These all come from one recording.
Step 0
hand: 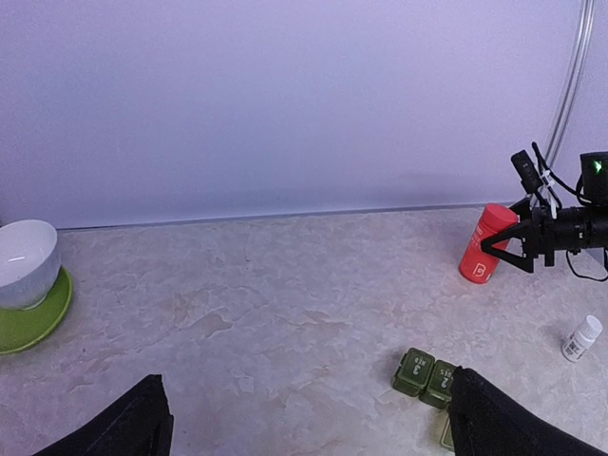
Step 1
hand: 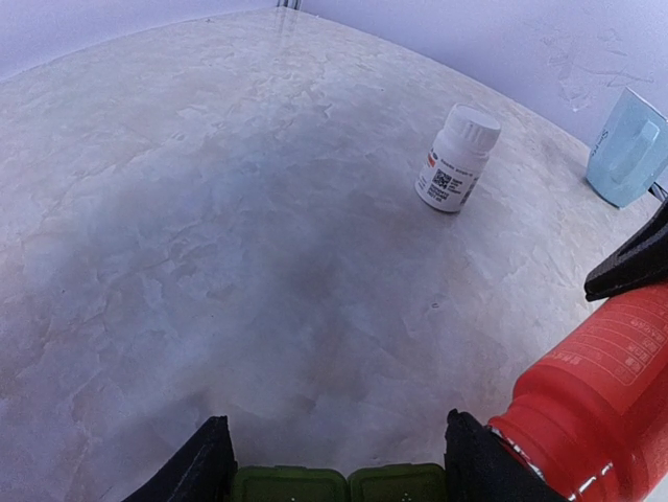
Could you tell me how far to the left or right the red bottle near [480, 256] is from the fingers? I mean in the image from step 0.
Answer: 240 mm to the right
